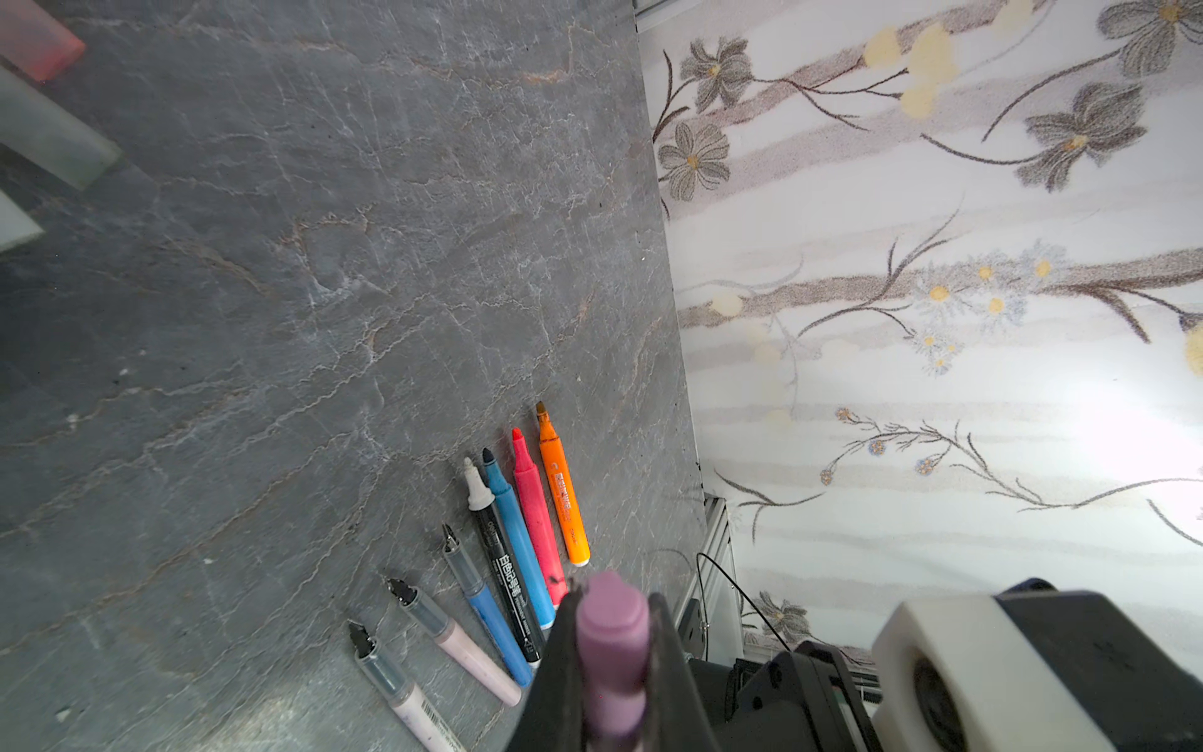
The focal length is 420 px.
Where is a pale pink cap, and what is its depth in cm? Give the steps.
Pixel: (611, 612)
Endpoints: (578, 654), (648, 654)
Size in pixels = 648 - 578 = 70 px
Real size ≈ 1.1 cm
Distance from the camera = focal length · real size / size in pixels = 420 · 1.1 / 70 = 6.6 cm
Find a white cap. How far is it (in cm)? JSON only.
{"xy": [478, 492], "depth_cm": 23.0}
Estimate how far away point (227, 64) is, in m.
0.151
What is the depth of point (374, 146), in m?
0.200
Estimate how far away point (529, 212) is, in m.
0.305
